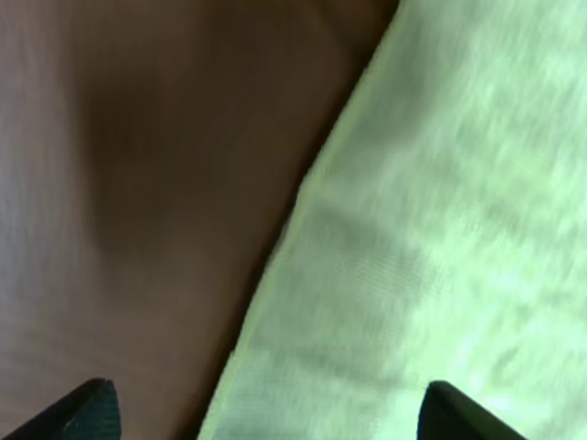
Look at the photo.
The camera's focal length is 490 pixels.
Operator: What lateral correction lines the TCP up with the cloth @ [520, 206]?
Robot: 12.1 cm right
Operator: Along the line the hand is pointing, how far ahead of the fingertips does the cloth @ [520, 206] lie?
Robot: 14.1 cm
